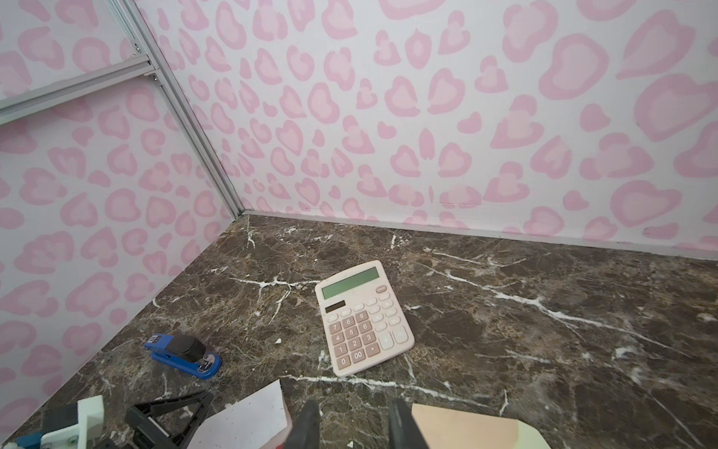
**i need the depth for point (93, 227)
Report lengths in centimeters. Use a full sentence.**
Measured from the camera, point (93, 227) is 59.8 centimeters away.

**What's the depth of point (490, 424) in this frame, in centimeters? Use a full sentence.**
The estimated depth of point (490, 424) from the camera is 31.6 centimeters.

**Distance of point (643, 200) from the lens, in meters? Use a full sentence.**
Point (643, 200) appears at a camera distance of 0.427 meters.

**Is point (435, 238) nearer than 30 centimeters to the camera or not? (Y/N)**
N

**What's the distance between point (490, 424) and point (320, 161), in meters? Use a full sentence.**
distance from point (490, 424) to point (320, 161) is roughly 0.522 meters

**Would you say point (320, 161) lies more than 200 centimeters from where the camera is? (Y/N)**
N

